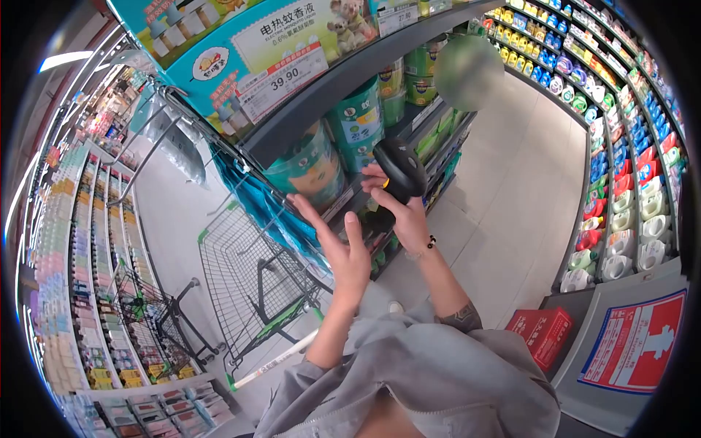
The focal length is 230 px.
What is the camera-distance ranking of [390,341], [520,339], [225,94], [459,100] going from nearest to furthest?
[225,94] → [520,339] → [390,341] → [459,100]

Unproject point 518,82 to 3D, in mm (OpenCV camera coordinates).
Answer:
(1854, -1565, 1620)

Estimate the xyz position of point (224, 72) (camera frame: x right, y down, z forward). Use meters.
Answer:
(-0.104, -0.123, 0.132)

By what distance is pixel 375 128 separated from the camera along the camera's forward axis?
39.4cm

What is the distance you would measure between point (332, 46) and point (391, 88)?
0.871 feet

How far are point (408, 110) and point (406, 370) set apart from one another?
59.9cm

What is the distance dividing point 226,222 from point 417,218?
47.52 inches

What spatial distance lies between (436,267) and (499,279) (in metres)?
1.50

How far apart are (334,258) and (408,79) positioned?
1.541 feet

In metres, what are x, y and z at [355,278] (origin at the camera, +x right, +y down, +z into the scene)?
(0.005, 0.079, 0.310)

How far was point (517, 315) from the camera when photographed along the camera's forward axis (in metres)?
1.26

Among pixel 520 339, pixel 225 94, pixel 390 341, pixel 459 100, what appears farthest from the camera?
pixel 459 100

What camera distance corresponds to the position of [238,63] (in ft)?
0.44

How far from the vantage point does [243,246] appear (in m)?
1.33

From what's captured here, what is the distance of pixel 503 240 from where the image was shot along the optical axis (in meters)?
1.50

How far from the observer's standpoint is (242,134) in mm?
187

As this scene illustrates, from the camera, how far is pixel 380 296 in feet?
4.82

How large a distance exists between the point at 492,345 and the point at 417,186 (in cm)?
29.6

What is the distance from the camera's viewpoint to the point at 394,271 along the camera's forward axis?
1421 millimetres

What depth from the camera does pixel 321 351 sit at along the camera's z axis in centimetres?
35.0

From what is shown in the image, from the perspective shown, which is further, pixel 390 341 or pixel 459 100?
pixel 459 100

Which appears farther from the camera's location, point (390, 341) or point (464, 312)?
point (390, 341)

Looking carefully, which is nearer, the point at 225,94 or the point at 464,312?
the point at 225,94
